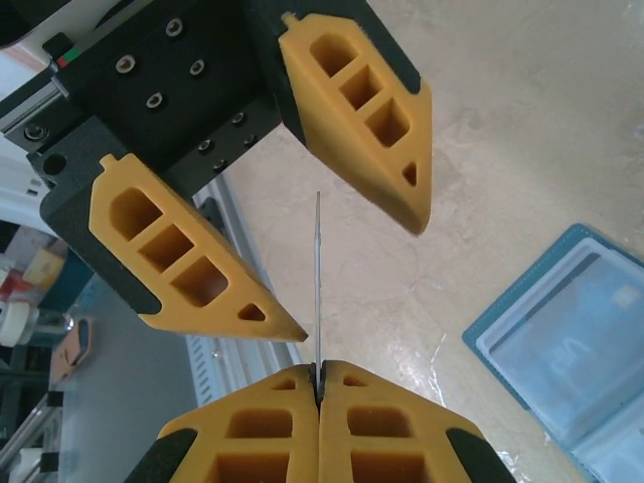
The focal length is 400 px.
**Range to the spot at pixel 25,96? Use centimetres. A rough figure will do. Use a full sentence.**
Measured from the camera, the spot at pixel 25,96 is 11 centimetres away.

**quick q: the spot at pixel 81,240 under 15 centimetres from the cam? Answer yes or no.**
Yes.

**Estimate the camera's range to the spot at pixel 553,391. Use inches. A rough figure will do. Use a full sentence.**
The estimated depth of the spot at pixel 553,391 from the camera is 9 inches.

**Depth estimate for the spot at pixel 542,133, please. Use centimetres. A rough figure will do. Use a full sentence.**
In this image, the depth of the spot at pixel 542,133 is roughly 28 centimetres.

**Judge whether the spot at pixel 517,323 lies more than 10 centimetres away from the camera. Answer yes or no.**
Yes.

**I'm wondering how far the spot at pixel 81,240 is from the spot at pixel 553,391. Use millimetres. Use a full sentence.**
A string stretched from the spot at pixel 553,391 to the spot at pixel 81,240 would measure 243 millimetres.

